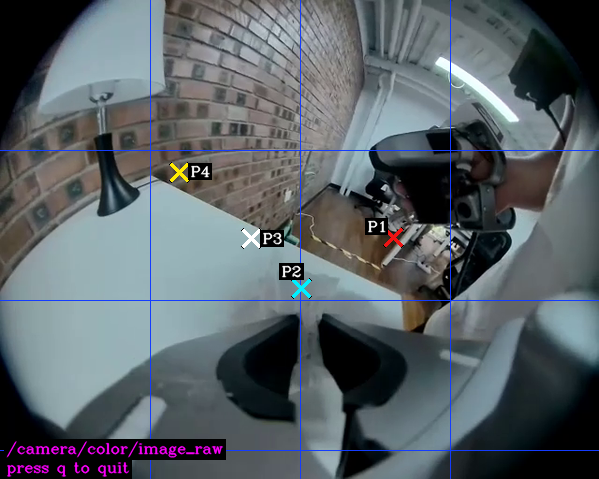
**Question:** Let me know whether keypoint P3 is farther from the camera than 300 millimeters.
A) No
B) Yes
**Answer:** A

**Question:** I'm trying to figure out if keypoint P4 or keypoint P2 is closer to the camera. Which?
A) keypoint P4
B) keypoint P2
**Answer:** B

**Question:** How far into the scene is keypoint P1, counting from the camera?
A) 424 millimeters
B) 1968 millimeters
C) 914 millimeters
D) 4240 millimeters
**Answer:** B

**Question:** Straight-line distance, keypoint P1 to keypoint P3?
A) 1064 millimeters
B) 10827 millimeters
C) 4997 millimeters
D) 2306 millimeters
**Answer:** D

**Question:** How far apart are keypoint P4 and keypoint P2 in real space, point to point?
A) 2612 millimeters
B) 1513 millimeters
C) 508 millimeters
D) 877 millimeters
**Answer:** C

